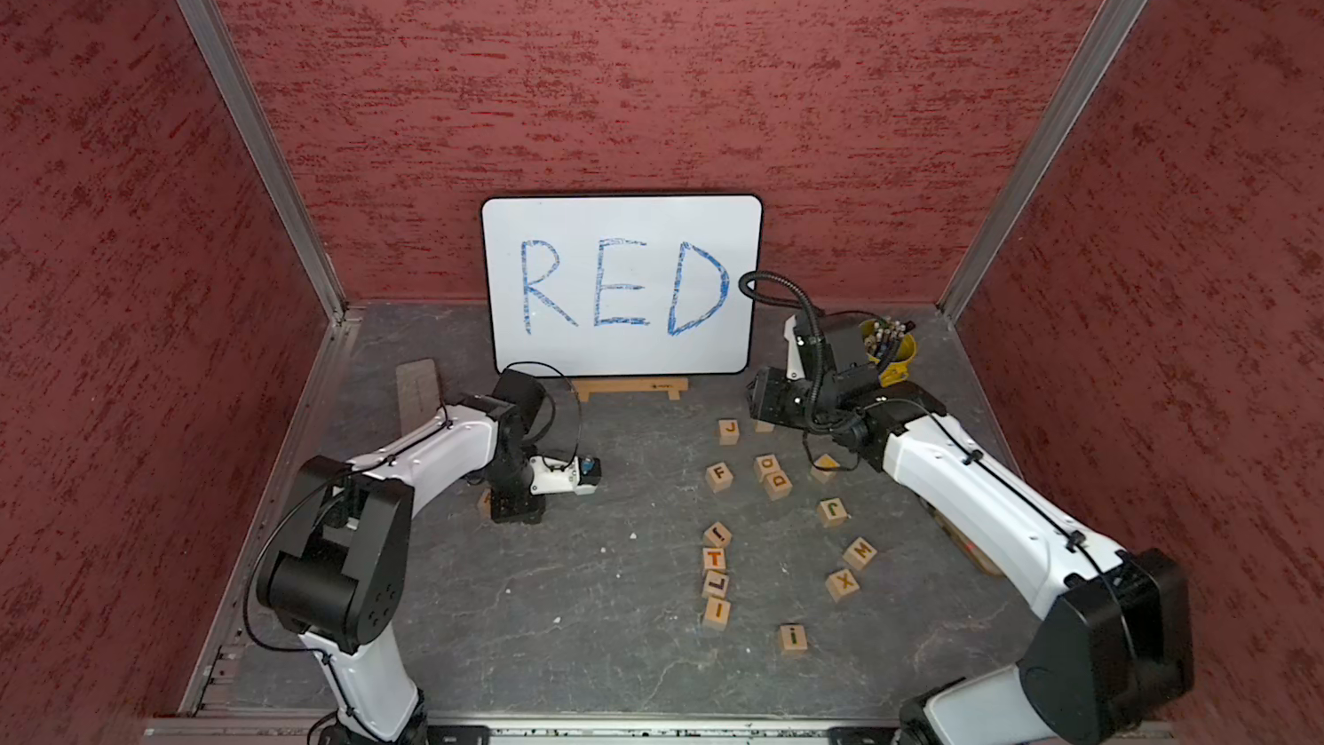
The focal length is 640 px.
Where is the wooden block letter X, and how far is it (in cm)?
(839, 585), 86.7 cm
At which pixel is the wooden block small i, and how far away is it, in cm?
(793, 638), 82.3 cm
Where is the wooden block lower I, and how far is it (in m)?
(718, 609), 0.843 m
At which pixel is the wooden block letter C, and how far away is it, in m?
(831, 512), 0.932 m
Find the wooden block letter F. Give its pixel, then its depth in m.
(720, 478), 0.967 m
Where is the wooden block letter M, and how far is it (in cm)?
(860, 551), 89.9 cm
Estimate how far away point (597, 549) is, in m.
0.93
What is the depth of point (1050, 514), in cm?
48.5
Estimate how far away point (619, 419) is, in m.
1.07
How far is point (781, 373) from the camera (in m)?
0.76
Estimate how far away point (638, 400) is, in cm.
109.7
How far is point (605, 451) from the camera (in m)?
1.03
